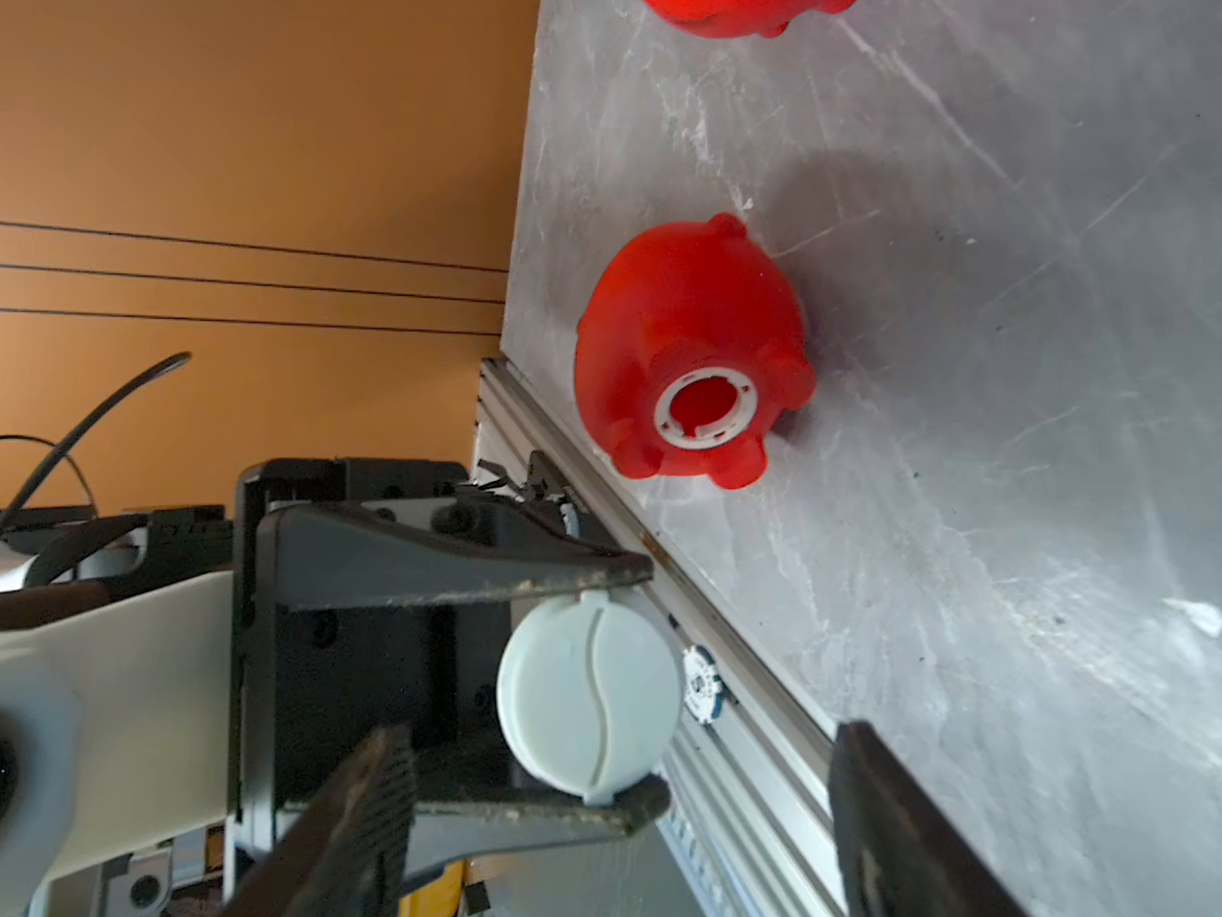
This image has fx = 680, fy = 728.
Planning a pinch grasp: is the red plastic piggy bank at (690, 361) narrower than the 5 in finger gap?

yes

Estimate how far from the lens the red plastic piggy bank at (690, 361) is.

approximately 269 mm

